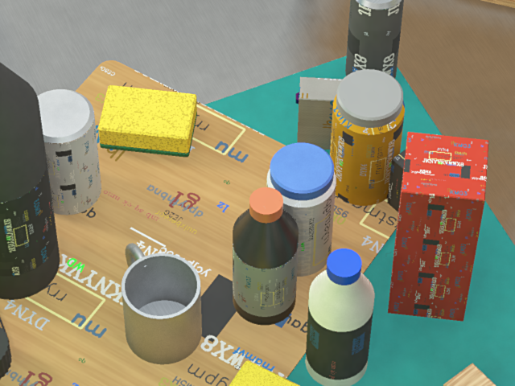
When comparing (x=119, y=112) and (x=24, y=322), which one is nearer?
(x=24, y=322)

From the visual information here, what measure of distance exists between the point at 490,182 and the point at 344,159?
1235 millimetres

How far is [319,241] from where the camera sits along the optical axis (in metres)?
1.74

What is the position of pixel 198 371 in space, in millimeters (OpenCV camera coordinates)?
(-55, 165, 1716)

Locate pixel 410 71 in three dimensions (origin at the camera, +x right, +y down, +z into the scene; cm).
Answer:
(25.8, -20.5, 311.7)

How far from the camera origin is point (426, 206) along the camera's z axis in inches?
63.62

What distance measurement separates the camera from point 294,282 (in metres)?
1.72

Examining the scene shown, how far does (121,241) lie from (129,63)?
1.35 metres

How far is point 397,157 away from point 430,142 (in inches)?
5.61

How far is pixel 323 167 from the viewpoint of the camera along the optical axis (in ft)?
5.53

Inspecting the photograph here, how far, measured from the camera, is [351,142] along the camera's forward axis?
1751 mm

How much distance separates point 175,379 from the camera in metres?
1.71

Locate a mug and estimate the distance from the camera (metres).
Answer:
[161, 297], 1.753 metres

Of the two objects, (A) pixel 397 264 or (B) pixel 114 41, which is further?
(B) pixel 114 41

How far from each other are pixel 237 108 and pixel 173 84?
1.20 meters

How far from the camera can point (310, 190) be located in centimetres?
167.1

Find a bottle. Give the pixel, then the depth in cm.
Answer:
(265, 260), 166.1 cm

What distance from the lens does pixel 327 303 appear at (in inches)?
63.55
